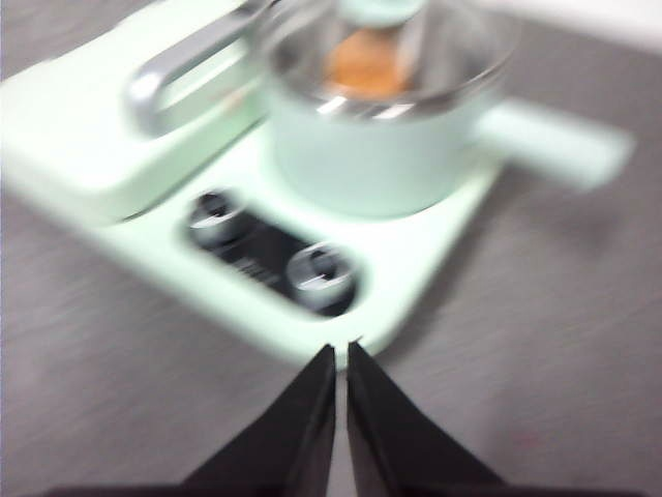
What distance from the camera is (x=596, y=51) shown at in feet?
1.820

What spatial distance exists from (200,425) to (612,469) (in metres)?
0.244

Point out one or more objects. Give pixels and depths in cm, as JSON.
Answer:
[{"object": "steamer", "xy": [378, 146], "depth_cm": 26.8}, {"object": "orange-brown potato", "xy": [364, 64], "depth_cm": 28.6}]

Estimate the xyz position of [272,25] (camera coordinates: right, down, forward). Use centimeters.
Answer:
(-4.3, -14.1, 29.9)

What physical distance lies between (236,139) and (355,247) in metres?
0.140

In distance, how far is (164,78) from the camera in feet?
0.982

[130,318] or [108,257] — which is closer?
[130,318]

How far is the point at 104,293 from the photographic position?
0.343 meters

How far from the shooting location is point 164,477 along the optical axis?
26.6 centimetres

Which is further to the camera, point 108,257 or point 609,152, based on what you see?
point 108,257

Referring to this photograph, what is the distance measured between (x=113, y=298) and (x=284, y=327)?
154 millimetres

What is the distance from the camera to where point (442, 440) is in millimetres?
77

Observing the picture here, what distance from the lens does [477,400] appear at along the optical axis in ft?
0.967

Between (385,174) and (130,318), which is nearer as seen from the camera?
(385,174)

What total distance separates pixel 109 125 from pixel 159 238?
90 millimetres

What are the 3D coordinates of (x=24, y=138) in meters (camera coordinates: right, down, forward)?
(-0.214, -0.074, 0.318)

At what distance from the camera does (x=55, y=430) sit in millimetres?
282

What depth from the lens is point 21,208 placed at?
0.395 metres
